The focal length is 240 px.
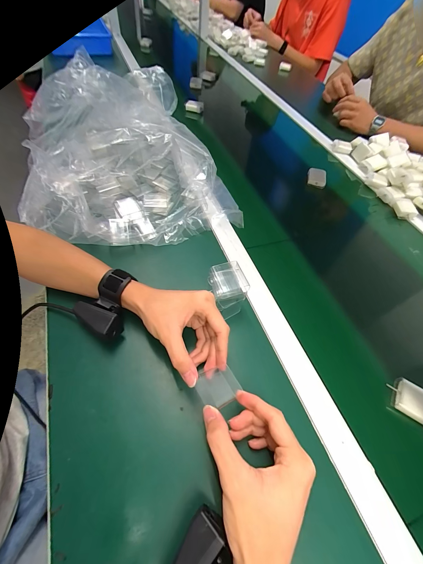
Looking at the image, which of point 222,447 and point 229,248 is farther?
point 229,248

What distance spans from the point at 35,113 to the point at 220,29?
1.369 meters

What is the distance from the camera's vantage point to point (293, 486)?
208 millimetres

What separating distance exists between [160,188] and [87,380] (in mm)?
406

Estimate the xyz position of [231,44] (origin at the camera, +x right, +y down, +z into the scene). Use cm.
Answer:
(10.3, -121.1, 123.4)

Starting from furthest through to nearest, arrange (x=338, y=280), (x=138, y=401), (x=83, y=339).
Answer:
(x=338, y=280) > (x=83, y=339) > (x=138, y=401)

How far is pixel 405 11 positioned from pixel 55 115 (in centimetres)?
105.4

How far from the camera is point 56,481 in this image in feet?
0.835

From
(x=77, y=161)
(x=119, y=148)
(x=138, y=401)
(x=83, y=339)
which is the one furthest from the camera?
(x=119, y=148)

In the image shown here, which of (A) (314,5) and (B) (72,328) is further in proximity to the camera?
(A) (314,5)

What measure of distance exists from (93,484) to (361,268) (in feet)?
6.042

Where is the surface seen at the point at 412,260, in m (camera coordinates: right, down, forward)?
(0.506, -0.055, 0.609)

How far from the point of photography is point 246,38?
115.0cm

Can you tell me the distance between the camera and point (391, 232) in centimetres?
60.2

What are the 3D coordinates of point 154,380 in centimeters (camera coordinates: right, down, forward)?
(-7.5, 13.0, 31.8)

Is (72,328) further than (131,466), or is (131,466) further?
(72,328)

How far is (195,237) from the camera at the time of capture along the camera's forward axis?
465 mm

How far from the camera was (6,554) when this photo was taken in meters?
0.326

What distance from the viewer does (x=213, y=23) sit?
1326 millimetres

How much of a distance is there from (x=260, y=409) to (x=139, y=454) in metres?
0.145

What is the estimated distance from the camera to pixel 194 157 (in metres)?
0.545

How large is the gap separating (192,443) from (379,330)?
1.799m

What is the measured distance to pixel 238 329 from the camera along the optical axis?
1.237ft
